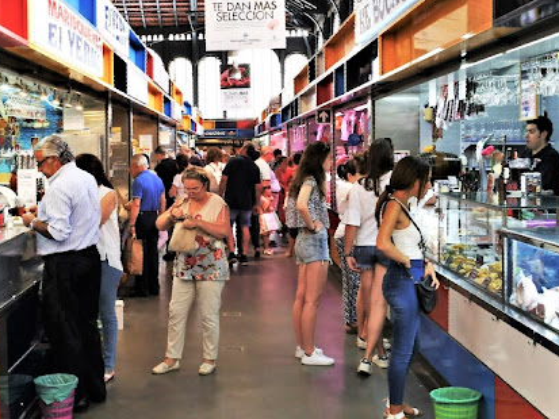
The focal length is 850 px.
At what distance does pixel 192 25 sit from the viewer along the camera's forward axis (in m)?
33.3

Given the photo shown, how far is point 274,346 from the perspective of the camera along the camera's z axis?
7.02 meters

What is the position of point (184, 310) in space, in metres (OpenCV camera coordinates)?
(-0.68, 0.72, 6.05)

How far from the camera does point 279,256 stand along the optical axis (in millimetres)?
13131

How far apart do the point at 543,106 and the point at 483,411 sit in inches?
247

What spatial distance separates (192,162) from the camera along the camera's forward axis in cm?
1324

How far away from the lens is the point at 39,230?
196 inches

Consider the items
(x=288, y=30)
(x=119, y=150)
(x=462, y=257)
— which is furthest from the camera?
(x=288, y=30)

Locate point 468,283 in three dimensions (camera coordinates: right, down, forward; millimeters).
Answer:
(1176, 459, 5343)

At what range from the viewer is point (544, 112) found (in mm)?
10102

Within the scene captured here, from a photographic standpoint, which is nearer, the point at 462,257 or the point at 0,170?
the point at 462,257

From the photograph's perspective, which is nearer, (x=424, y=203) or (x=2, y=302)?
(x=2, y=302)

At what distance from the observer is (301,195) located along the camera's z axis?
6222 mm

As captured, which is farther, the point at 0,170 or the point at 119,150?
the point at 119,150

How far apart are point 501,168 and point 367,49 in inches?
131

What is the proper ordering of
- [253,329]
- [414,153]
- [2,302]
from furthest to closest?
[414,153] → [253,329] → [2,302]

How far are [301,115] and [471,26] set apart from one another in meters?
10.5

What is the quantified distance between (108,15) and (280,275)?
411cm

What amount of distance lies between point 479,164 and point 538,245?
97.3 inches

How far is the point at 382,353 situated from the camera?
640 centimetres

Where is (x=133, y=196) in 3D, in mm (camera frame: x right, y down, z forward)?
(-1507, -133, 8716)

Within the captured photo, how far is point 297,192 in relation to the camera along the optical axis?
641 centimetres

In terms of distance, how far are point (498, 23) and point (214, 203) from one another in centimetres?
231
